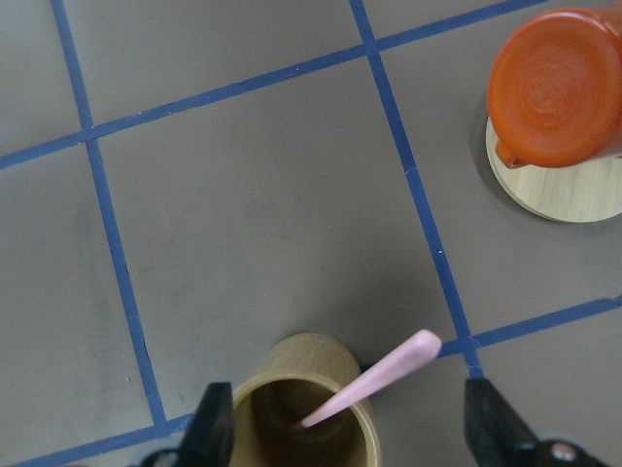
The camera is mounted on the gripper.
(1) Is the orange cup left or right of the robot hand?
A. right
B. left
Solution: A. right
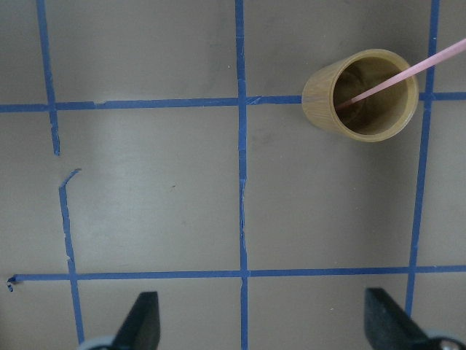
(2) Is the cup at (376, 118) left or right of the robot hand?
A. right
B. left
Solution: A. right
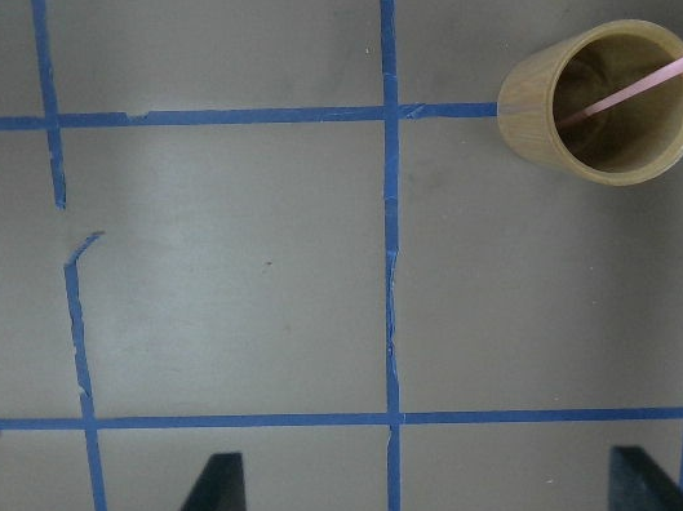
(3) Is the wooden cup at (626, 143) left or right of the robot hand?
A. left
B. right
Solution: B. right
